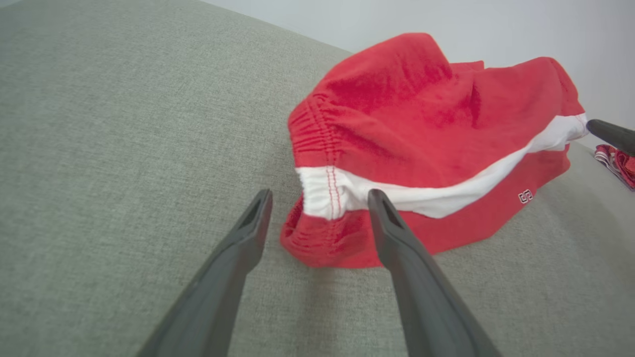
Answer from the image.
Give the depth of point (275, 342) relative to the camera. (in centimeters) 10 cm
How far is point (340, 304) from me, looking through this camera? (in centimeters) 11 cm
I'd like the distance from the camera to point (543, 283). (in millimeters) 157 mm
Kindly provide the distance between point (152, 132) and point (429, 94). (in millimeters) 173 mm
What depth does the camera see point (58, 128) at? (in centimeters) 13 cm
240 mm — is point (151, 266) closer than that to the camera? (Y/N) Y
